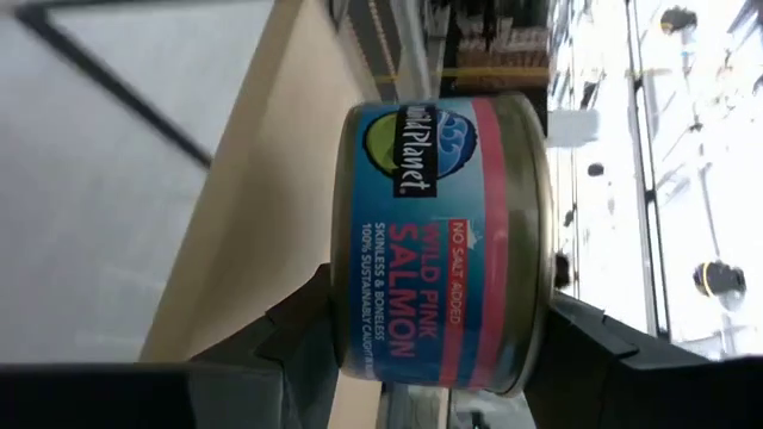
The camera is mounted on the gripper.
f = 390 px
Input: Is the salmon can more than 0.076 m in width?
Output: no
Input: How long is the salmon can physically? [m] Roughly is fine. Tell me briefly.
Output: Maybe 0.07 m.
